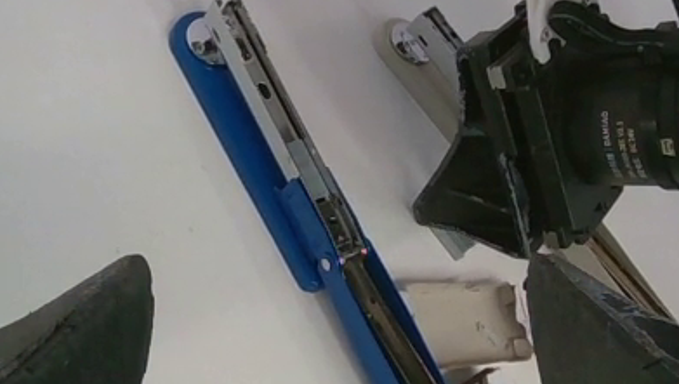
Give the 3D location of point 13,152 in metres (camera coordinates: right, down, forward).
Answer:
(-0.134, -0.017, 0.309)

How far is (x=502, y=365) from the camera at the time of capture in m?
0.378

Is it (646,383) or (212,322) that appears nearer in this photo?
(646,383)

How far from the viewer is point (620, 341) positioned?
0.099 meters

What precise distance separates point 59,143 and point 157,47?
7.4 centimetres

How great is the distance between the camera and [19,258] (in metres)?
0.292

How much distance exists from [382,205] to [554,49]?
0.439ft

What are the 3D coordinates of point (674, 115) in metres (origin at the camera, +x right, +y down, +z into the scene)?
(0.120, -0.027, 0.266)

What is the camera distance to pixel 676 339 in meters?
0.098

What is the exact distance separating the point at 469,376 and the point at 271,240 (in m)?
0.117

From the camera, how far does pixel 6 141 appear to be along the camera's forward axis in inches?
12.20

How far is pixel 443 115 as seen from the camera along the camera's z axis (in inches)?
17.16

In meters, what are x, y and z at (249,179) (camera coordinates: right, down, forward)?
(-0.042, -0.006, 0.354)

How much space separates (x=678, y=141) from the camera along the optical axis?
267mm

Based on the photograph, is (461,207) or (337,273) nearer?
(337,273)

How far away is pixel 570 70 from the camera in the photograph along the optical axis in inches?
11.52

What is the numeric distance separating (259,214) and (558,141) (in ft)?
0.459

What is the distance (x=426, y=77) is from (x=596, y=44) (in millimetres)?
156

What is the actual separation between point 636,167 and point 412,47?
0.185 metres

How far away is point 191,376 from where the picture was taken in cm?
30.4

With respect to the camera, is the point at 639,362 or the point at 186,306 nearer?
the point at 639,362

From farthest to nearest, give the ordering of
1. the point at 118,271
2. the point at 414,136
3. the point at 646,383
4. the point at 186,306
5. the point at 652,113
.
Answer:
the point at 414,136 → the point at 186,306 → the point at 652,113 → the point at 118,271 → the point at 646,383

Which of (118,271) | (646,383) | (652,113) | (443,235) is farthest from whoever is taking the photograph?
(443,235)
